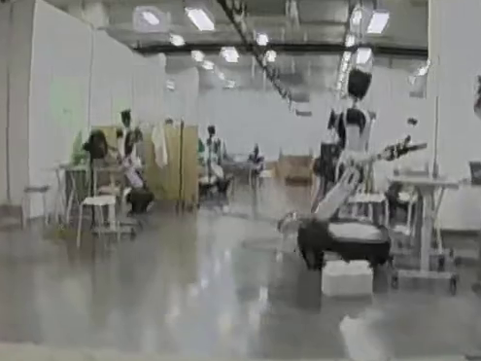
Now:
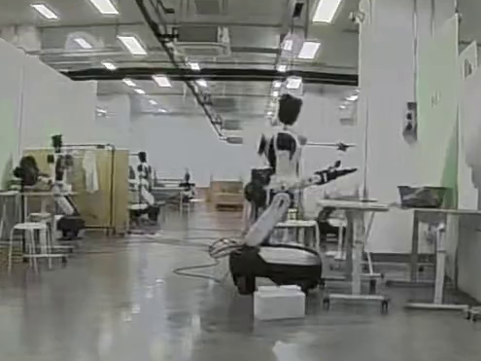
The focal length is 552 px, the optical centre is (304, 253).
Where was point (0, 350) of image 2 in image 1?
[69, 324]
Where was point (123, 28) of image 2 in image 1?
[191, 3]
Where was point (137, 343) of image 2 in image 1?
[205, 318]
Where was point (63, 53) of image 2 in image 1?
[131, 28]
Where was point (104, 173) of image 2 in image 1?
[173, 147]
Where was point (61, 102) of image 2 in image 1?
[130, 77]
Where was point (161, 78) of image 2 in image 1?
[230, 52]
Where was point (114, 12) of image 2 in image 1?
out of view
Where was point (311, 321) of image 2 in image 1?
[379, 298]
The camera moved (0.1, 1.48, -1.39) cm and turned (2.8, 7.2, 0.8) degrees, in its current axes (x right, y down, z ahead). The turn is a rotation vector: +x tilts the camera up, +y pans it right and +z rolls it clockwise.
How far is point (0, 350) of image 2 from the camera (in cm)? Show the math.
In image 1: (69, 324)
Lens distortion: too large to triangulate
Depth ≈ 280.4 cm
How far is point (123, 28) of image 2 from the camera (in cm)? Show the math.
In image 1: (191, 3)
Lens distortion: too large to triangulate
Depth ≈ 743.5 cm
